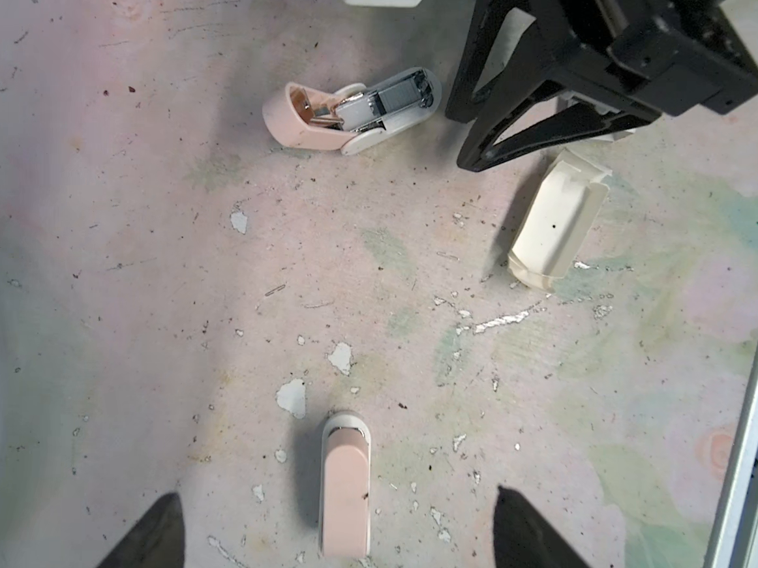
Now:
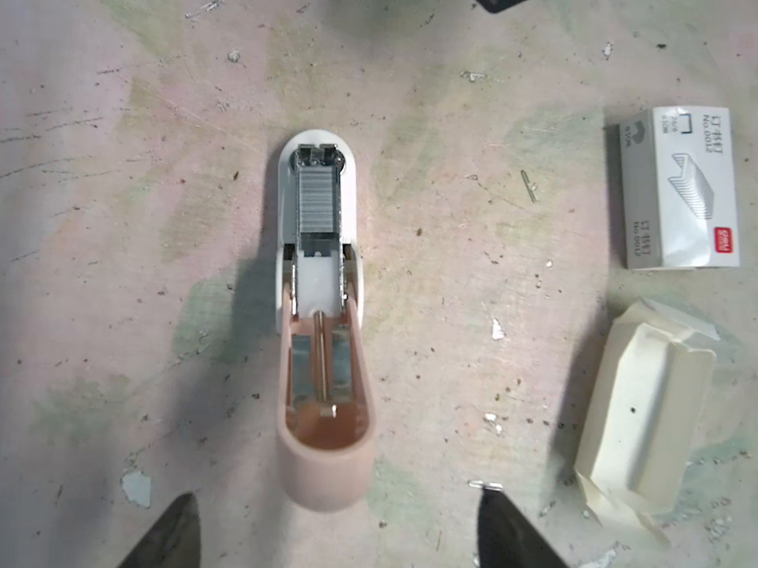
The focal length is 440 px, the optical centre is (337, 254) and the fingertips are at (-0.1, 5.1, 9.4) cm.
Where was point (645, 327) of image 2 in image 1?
[569, 169]
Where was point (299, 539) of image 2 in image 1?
[329, 268]
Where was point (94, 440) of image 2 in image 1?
[217, 190]
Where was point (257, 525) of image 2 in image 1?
[305, 255]
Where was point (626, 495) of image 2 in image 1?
[541, 276]
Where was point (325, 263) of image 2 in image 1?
[364, 100]
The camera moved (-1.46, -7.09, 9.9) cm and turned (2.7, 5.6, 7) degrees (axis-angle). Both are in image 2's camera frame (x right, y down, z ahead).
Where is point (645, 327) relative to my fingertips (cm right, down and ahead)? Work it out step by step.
Match in image 1: (569, 169)
Lens distortion: small, but non-square pixels can throw off triangulation
Estimated depth ≈ 15.6 cm
Right of the camera ≈ 10.9 cm
Down from the camera ≈ 2.4 cm
From the fingertips = (right, down, depth) - fingertips = (10.9, 2.4, 15.6) - (-0.1, 5.1, 9.4) = (11.0, -2.7, 6.2) cm
Would closing now pinch that exact spot? no
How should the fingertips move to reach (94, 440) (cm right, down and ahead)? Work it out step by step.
Match in image 1: (217, 190)
Lens distortion: small, but non-square pixels can throw off triangulation
Estimated depth ≈ 14.8 cm
Right of the camera ≈ -8.1 cm
Down from the camera ≈ 5.8 cm
From the fingertips = (right, down, depth) - fingertips = (-8.1, 5.8, 14.8) - (-0.1, 5.1, 9.4) = (-8.0, 0.7, 5.4) cm
Would closing now pinch that exact spot? no
